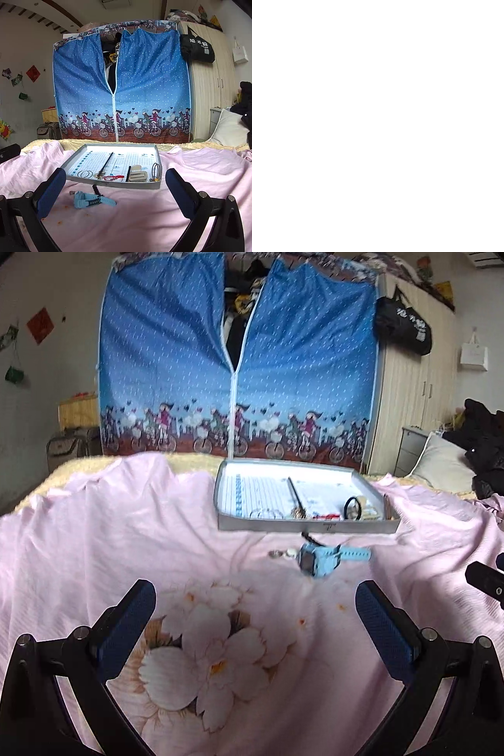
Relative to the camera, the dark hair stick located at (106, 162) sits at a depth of 17 inches.
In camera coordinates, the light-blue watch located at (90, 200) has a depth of 9 inches.
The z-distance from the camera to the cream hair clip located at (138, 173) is 13 inches.
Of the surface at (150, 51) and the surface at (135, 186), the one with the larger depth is the surface at (150, 51).
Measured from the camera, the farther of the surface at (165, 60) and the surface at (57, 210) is the surface at (165, 60).
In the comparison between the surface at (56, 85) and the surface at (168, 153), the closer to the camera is the surface at (168, 153).
